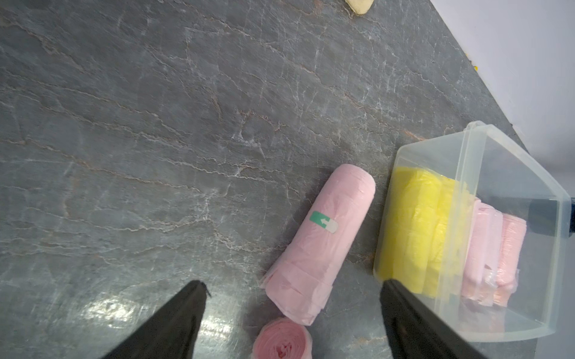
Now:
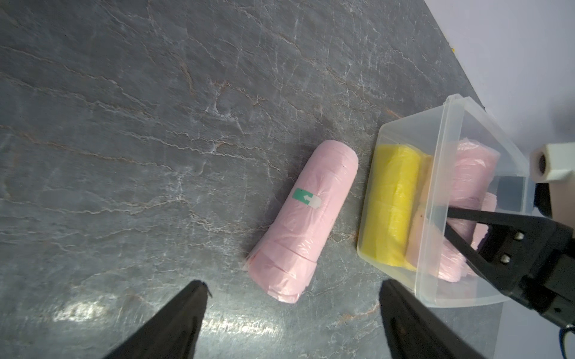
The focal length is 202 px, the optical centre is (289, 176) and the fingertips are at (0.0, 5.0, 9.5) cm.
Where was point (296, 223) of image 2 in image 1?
[313, 246]
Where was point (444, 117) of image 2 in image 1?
[465, 143]
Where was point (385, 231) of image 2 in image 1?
[403, 255]
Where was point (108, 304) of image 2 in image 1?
[140, 314]
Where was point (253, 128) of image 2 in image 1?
[274, 152]
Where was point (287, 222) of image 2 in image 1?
[304, 244]
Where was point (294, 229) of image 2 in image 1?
[311, 252]
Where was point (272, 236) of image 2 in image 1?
[289, 257]
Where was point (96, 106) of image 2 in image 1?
[140, 136]
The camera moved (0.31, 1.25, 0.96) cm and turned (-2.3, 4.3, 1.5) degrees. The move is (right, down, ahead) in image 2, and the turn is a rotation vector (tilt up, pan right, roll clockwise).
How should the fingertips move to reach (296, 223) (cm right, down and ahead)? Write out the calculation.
Match in image 1: (313, 246)
Lens distortion: small, but non-square pixels can throw off triangulation
Depth by eye ≈ 17.0 cm
Right of the camera ≈ 0.6 cm
Down from the camera ≈ 3.7 cm
From the fingertips = (right, down, depth) - fingertips = (0.6, 3.7, 17.0) - (0.0, 5.0, 9.5) = (0.6, -1.3, 7.5) cm
Between the fingers? no
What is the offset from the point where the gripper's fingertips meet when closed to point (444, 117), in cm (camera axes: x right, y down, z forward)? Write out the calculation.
Match in image 1: (465, 143)
Lens distortion: small, but non-square pixels can throw off triangulation
Depth by eye ≈ 19.2 cm
Right of the camera ≈ 14.8 cm
Down from the camera ≈ -5.3 cm
From the fingertips = (right, down, depth) - fingertips = (14.8, -5.3, 19.2) - (0.0, 5.0, 9.5) = (14.8, -10.3, 9.7) cm
Between the fingers? no
